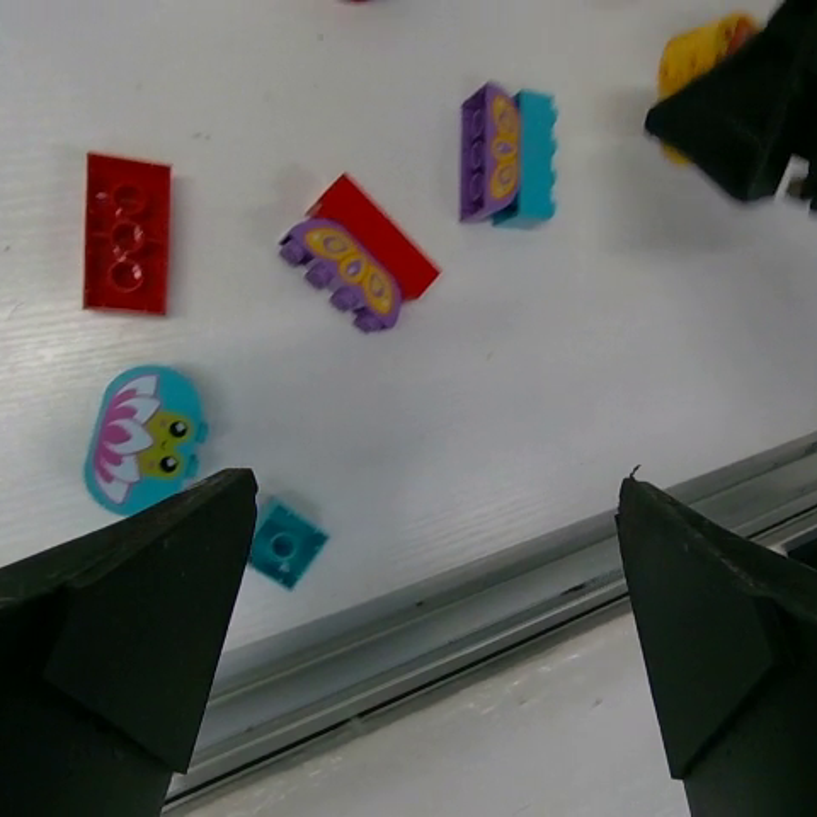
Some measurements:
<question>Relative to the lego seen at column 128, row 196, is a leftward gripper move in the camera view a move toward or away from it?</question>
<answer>Toward.</answer>
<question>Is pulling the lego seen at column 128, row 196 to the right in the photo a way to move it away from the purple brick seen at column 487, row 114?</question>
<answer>No.</answer>
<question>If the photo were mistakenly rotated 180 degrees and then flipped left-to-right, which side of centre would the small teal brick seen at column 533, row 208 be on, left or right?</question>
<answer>Right.</answer>
